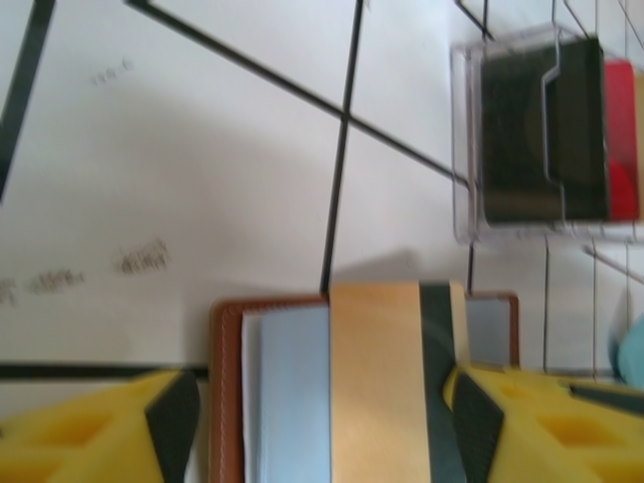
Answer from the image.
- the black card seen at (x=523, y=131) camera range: 7.7 in
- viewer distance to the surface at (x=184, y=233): 4.6 in
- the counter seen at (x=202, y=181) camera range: 4.7 in
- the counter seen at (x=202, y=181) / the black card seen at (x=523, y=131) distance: 6.3 in
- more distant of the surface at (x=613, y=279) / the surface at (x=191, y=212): the surface at (x=613, y=279)
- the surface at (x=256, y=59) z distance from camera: 5.3 in
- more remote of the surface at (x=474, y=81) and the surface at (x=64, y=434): the surface at (x=474, y=81)
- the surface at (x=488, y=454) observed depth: 3.0 in
